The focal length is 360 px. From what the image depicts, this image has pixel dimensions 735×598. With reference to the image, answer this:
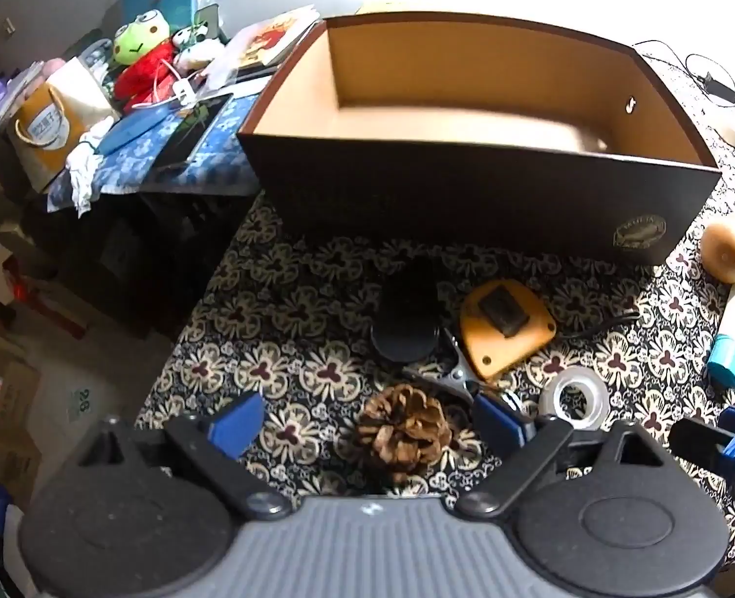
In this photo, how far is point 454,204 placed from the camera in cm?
19.6

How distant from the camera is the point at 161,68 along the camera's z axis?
1.568ft

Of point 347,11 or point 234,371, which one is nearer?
point 234,371

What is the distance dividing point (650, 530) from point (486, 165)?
0.529 ft

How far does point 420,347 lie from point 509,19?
0.29 m

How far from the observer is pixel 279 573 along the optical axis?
1.65 inches

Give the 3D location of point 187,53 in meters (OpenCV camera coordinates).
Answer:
(-0.323, -0.441, 0.482)

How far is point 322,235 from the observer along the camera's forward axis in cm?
25.8

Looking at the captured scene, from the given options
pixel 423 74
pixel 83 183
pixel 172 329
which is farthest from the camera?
pixel 172 329

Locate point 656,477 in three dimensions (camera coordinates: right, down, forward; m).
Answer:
(0.061, 0.037, 0.051)

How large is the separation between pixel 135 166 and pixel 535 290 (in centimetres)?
50.4

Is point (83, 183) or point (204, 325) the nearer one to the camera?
point (204, 325)

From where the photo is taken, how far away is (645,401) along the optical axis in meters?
0.16

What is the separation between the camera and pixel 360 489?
0.17 m

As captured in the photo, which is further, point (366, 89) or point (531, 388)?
point (366, 89)

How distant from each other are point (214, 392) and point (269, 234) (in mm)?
124

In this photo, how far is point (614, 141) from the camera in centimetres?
26.3

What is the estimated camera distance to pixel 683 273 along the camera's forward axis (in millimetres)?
192

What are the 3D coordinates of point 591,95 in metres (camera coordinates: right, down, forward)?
(0.211, -0.195, 0.257)

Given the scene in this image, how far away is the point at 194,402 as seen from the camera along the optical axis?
0.21 m

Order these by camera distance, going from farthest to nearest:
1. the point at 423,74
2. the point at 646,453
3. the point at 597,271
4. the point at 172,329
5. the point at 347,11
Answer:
the point at 172,329 → the point at 347,11 → the point at 423,74 → the point at 597,271 → the point at 646,453

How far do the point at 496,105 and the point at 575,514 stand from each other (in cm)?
35.1

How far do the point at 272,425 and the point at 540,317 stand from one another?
0.16 metres
